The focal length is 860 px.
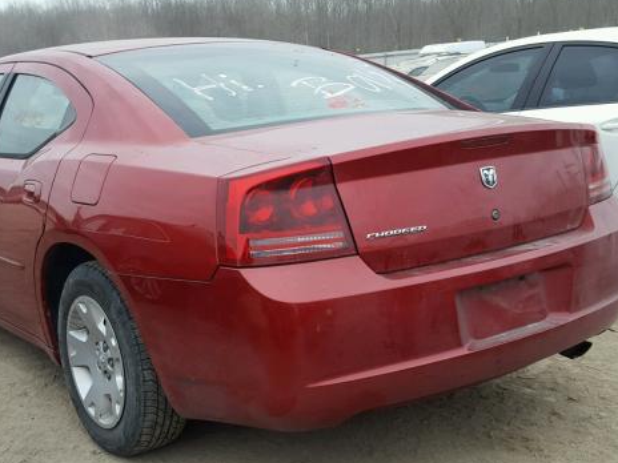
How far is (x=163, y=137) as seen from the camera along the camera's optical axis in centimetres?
284

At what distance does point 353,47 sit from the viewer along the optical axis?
70.4 meters

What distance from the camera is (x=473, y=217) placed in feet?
8.55

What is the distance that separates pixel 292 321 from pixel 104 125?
3.92ft

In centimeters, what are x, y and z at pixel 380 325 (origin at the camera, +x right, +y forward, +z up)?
(20, 241, -26)

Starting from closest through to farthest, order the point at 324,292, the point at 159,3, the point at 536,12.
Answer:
the point at 324,292 → the point at 536,12 → the point at 159,3

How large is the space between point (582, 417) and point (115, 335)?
1786 millimetres

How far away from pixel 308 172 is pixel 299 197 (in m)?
0.08

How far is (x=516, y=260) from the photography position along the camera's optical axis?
2.66 metres

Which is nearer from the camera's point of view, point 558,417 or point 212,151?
point 212,151

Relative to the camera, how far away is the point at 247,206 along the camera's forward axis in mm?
2392

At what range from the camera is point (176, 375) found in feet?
8.72

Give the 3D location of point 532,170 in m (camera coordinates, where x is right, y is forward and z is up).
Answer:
(0.71, 2.80, 0.19)

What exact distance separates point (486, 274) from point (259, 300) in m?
0.71

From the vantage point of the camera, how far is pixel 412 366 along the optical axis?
2.45 meters

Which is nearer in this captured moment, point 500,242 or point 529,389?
point 500,242

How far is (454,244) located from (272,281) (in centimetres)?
58

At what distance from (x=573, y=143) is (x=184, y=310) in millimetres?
1446

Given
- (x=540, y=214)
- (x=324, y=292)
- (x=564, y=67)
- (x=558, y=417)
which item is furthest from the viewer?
(x=564, y=67)

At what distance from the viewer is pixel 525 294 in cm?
270

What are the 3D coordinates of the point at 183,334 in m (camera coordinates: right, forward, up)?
(-0.38, 2.58, -0.31)

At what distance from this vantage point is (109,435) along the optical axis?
121 inches

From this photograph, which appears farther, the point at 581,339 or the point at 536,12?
the point at 536,12
